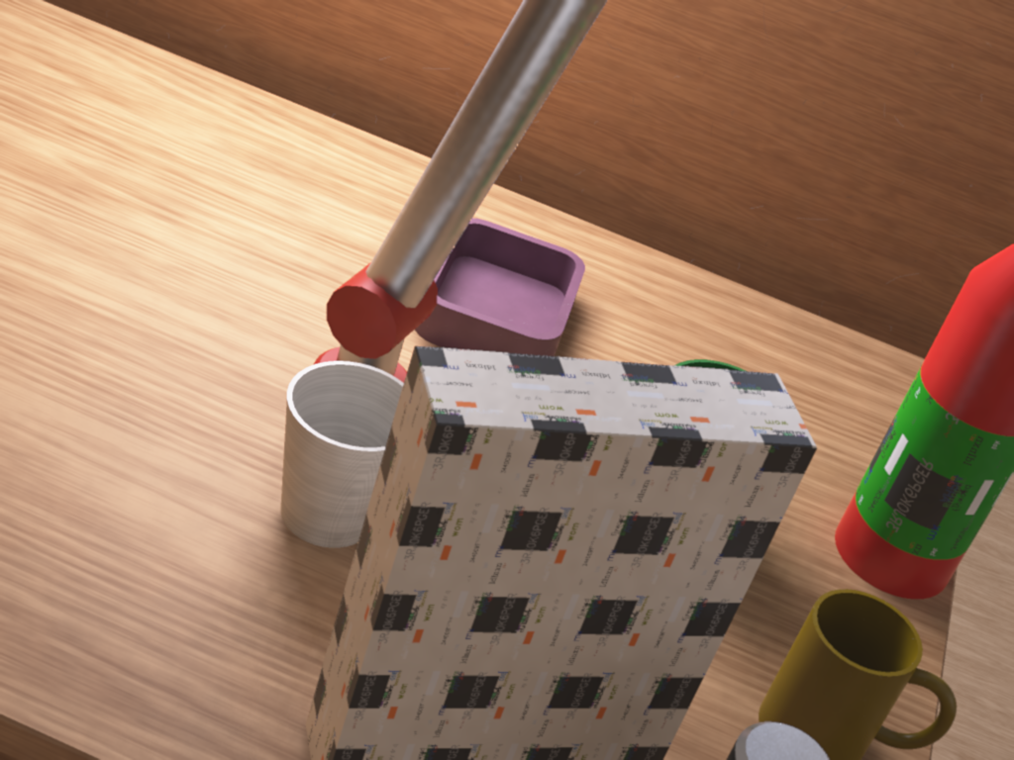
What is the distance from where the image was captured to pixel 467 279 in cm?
133.6

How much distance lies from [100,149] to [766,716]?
0.716 meters

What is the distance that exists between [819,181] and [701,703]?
22.57 inches

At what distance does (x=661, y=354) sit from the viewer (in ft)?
4.363

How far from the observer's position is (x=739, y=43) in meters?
1.395

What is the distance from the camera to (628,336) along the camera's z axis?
133.7 cm

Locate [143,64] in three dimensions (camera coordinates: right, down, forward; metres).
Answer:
(-0.327, -0.284, 1.477)

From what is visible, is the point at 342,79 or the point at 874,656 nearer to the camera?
the point at 874,656

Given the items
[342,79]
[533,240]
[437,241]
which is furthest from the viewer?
[342,79]

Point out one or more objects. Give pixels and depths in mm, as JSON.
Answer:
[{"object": "cup", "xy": [325, 465], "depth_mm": 1002}, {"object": "mug", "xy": [848, 689], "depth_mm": 967}]

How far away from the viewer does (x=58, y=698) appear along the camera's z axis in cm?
90.7

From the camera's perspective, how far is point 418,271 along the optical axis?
1.068m

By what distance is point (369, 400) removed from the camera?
106.5 centimetres

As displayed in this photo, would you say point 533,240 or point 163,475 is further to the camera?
point 533,240

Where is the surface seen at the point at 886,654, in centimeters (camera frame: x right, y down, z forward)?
(23.6, 17.1, 101.9)

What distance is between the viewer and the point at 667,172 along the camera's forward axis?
1478mm

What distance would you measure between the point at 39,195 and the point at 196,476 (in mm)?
330

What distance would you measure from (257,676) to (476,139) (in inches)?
13.61
